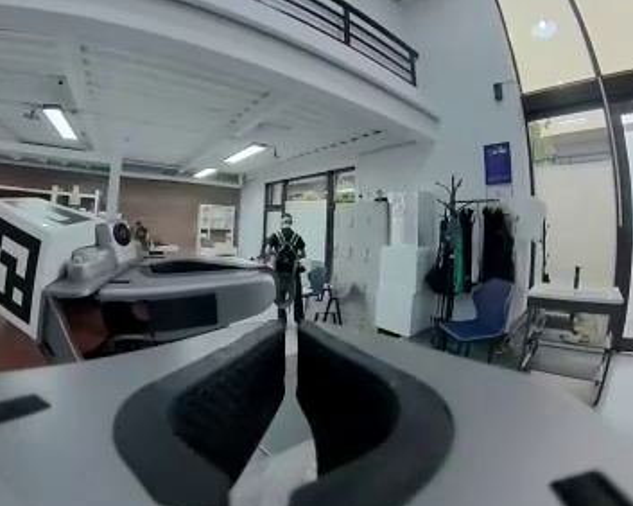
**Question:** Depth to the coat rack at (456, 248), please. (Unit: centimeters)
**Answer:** Looks like 250.9 cm.

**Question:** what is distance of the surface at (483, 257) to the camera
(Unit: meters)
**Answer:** It's 2.483 m away.

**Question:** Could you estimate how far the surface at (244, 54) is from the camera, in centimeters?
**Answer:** Approximately 146.1 cm.

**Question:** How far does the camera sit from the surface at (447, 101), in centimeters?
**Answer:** It's about 282.3 cm away.

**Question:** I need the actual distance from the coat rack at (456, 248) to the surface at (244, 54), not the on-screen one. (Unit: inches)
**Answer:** 97.9 in

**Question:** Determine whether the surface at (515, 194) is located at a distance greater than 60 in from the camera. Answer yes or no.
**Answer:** yes

